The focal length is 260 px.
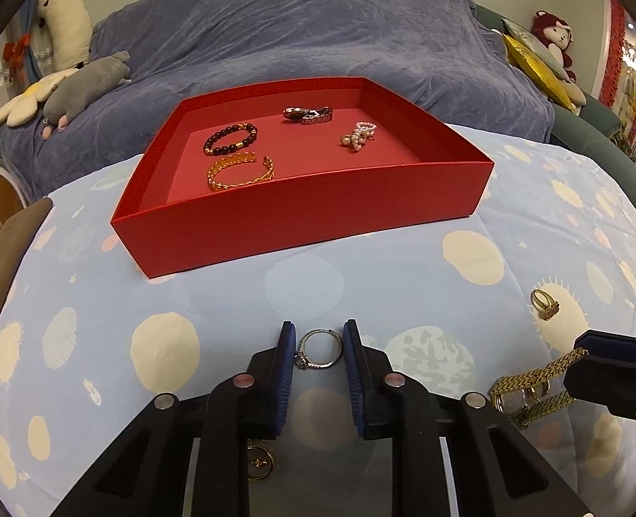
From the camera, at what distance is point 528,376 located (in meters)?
0.086

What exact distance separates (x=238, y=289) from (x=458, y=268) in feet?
0.441

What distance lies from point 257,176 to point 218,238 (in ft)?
0.308

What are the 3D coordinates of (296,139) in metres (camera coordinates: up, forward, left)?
(0.125, 0.260, 0.022)

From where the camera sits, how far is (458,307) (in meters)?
0.135

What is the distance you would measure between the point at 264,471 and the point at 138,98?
2.846 feet

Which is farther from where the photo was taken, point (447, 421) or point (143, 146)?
point (143, 146)

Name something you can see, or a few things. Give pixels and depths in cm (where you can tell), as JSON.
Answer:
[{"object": "round gold pendant", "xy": [260, 461], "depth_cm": 8.7}, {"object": "dark bead bracelet", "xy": [230, 140]}, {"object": "silver ring", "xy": [319, 349]}, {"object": "silver watch", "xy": [308, 115], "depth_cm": 28.1}, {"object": "red tray", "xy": [320, 221], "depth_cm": 15.0}, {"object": "blue throw", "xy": [320, 41], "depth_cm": 76.1}]

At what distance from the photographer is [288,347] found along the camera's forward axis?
10.4 cm

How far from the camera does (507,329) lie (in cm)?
12.4

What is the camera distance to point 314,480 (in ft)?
0.269

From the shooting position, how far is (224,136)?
0.892 ft

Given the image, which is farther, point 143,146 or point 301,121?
point 143,146

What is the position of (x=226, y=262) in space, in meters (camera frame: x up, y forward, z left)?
(-0.002, 0.155, 0.055)

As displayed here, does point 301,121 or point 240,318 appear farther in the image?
point 301,121

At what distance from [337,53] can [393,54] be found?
22.8 centimetres

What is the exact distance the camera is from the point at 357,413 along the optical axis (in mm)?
73

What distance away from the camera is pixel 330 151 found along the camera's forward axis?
9.55 inches
